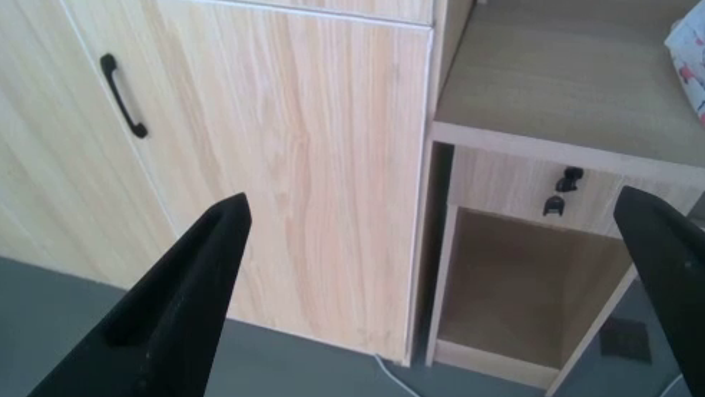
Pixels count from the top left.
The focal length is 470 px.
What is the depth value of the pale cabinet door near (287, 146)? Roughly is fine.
Approximately 63cm.

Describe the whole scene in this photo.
A camera looks down at light wooden furniture standing on a grey floor, with large door panels on the left and a desk-like unit with an open compartment on the right. Two black gripper fingers reach in from the lower left and the right edge. A pale cable lies on the floor near the bottom.

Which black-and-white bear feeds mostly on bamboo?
The giant panda

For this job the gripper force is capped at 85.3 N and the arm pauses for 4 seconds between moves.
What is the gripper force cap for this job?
85.3 N

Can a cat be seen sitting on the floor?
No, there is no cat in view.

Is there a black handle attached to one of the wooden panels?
Yes, a black handle is fixed to a light wooden panel on the left.

